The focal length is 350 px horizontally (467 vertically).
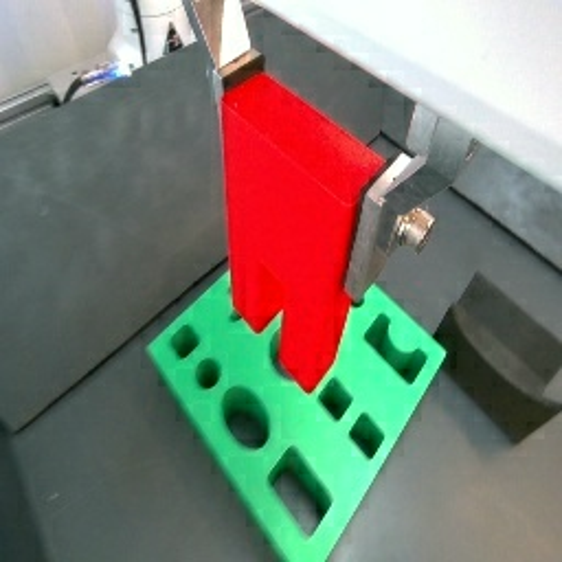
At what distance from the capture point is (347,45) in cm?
7.9

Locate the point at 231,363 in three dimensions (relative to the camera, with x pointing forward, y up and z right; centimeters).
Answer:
(36.2, -6.3, -4.5)

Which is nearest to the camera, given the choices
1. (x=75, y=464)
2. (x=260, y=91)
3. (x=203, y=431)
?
(x=260, y=91)

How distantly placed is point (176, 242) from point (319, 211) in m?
0.356

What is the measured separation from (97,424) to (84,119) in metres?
0.253

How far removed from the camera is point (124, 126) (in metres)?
0.400

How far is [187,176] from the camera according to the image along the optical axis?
0.450 meters

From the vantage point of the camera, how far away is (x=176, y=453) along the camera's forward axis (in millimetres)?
366

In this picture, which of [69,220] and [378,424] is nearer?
[378,424]

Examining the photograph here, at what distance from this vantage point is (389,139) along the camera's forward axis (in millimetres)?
638

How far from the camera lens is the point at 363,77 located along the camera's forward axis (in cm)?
57.2

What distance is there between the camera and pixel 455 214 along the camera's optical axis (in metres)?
0.549

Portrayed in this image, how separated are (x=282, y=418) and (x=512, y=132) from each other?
30.0 cm

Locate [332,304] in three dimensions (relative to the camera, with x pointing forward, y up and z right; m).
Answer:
(0.143, -0.006, 0.024)

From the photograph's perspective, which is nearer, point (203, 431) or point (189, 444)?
point (203, 431)

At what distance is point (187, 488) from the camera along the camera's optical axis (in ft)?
1.148

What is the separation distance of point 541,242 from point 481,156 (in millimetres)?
129

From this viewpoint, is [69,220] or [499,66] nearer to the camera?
[499,66]

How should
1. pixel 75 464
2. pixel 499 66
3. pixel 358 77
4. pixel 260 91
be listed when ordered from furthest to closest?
pixel 358 77 > pixel 75 464 > pixel 260 91 > pixel 499 66

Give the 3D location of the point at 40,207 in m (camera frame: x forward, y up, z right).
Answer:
(0.352, 0.059, -0.242)

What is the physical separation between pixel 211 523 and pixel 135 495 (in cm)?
8.2

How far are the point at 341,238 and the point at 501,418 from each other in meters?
0.366

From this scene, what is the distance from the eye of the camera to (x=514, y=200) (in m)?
0.516
